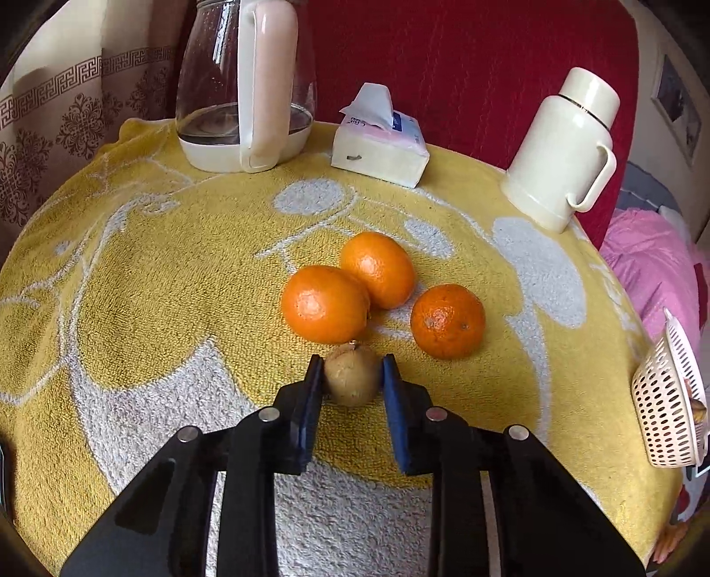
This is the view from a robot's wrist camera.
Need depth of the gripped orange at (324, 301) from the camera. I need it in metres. 0.118
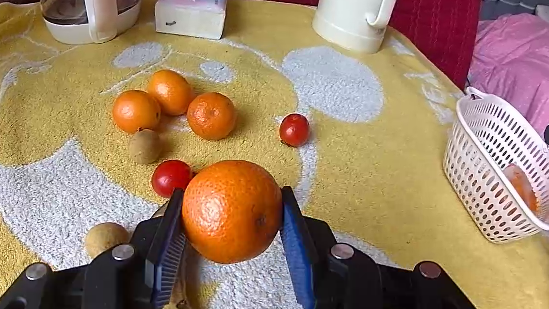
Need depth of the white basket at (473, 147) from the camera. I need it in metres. 0.193
